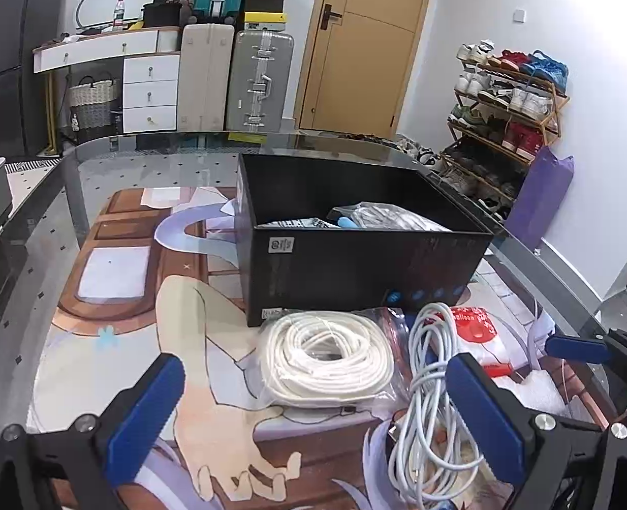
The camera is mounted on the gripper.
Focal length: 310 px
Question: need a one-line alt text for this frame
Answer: Gripper jaws with blue pads in front of cables and an open box on a glass table.

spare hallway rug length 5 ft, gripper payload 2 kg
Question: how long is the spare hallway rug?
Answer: 5 ft

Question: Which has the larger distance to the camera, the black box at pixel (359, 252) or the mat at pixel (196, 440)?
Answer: The black box.

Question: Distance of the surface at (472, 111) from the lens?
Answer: Approx. 1573 mm.

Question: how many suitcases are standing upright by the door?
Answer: There are two suitcases standing there.

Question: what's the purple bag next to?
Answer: the shoe rack

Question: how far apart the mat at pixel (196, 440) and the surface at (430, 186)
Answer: Approx. 271 mm.

